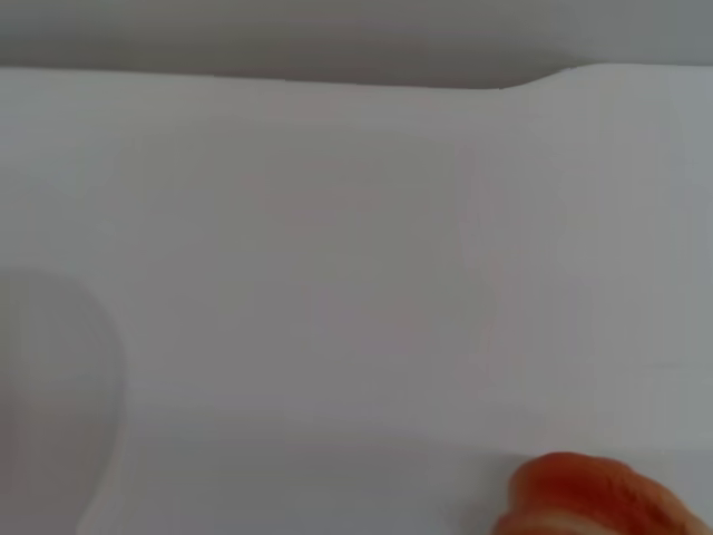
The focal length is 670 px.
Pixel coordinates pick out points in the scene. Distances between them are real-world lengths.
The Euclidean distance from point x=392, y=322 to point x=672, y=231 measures 5.2 inches.
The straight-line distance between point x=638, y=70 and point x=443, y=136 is 4.2 inches.
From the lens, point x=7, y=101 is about 14.5 inches away.
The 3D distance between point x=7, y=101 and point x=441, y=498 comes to 12.1 inches.
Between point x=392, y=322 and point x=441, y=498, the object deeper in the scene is point x=392, y=322.
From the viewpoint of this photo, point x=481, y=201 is 12.7 inches away.
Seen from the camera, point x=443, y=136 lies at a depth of 13.6 inches.
